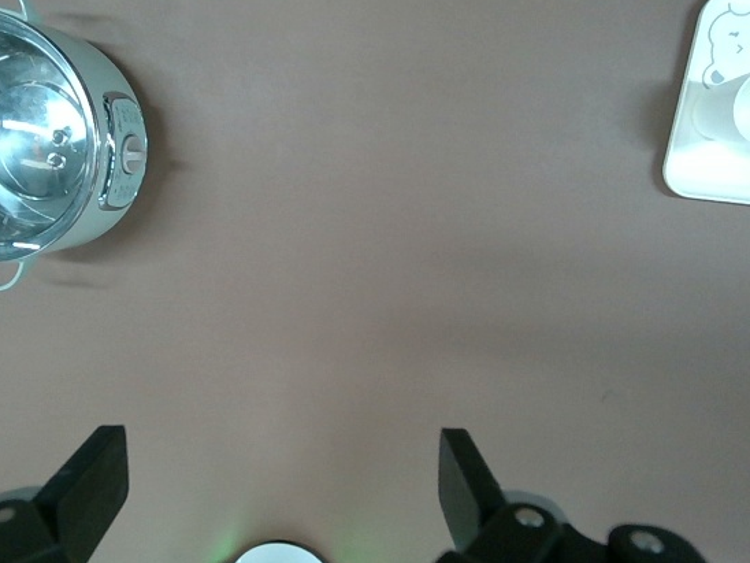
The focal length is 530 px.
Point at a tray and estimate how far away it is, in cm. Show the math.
Pixel: (695, 176)
Edges: (706, 2), (706, 200)
Span in pixels = 200 - 2 = 198 px
Real span: about 21.0 cm
Depth = focal length * real span / span in pixels = 530 * 21.0 / 198 = 56.2 cm
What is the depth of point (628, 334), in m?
0.632
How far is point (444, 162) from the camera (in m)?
0.613
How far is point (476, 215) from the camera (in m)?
0.621
